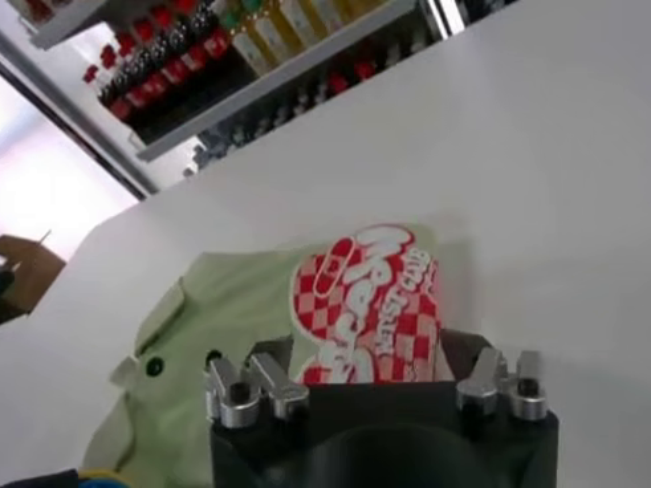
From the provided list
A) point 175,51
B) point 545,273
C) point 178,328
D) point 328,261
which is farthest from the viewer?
point 175,51

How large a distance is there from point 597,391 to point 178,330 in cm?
35.6

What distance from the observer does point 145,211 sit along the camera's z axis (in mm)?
708

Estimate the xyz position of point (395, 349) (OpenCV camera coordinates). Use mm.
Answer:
(40, 59, 243)

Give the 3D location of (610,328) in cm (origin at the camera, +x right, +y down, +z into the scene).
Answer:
(14.1, 4.2, 20.6)

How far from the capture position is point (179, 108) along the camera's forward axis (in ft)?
4.08

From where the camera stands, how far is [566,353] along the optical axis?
0.21m

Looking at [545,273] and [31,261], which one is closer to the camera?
[545,273]

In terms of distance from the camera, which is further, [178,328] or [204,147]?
[204,147]

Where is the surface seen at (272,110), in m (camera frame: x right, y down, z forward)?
(-0.164, -0.418, 1.401)

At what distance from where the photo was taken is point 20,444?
0.46m

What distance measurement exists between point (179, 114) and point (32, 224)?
6.025 feet

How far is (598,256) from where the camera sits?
0.764ft

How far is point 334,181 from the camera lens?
44.4cm

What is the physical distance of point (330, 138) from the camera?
50.7 cm

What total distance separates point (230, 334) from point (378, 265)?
0.17 m

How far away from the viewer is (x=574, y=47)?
36.2 cm

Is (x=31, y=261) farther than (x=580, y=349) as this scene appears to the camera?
Yes

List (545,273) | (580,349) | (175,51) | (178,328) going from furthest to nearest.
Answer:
(175,51)
(178,328)
(545,273)
(580,349)

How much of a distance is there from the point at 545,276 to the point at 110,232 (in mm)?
684

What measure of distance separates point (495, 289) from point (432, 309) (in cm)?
4.3

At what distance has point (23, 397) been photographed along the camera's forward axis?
1.737 ft

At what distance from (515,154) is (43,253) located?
2.77 metres
